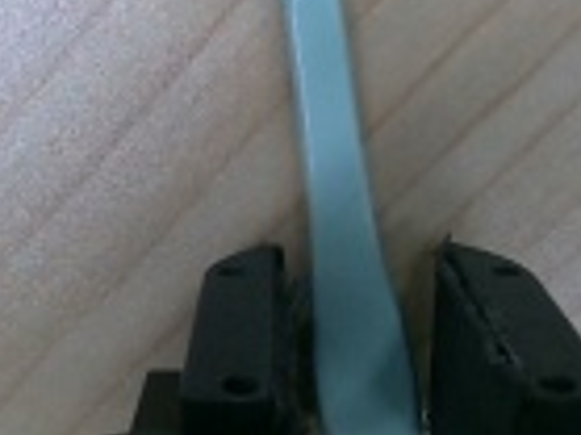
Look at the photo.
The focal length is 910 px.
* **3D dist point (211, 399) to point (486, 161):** 1.9 inches
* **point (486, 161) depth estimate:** 4.1 inches
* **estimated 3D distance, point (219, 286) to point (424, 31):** 1.5 inches
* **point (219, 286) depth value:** 3.3 inches
